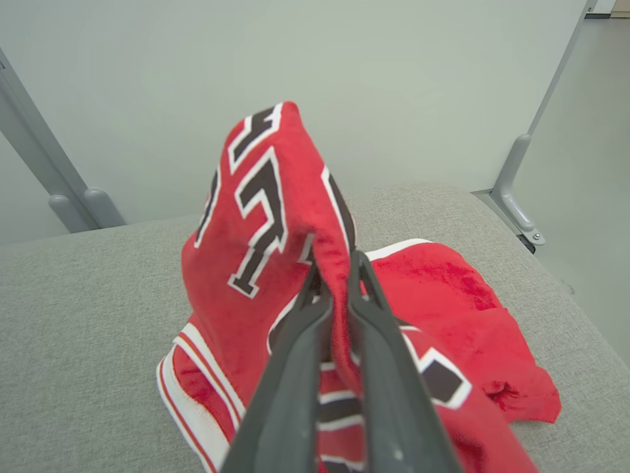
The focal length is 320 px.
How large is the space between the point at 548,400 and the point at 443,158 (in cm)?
62.8

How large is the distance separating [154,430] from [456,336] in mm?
221

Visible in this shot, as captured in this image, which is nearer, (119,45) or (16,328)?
(16,328)

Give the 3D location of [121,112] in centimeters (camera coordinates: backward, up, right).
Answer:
(-54.8, 20.8, -32.5)

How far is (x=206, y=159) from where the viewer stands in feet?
2.10

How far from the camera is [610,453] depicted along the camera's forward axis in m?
0.19

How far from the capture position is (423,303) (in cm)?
26.0

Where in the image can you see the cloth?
(264, 217)

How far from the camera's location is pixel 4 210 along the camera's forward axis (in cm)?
63.5

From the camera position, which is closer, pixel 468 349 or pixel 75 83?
pixel 468 349

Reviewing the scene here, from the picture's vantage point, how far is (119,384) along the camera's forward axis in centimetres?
23.9

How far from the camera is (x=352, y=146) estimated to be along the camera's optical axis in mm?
677

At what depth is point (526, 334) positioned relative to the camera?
26.9cm

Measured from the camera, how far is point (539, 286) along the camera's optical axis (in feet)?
1.00

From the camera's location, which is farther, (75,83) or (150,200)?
(150,200)

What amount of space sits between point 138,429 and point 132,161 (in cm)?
52.7

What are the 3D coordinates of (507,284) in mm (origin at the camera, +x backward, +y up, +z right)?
(-306, -47, 188)

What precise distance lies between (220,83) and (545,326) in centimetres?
56.2
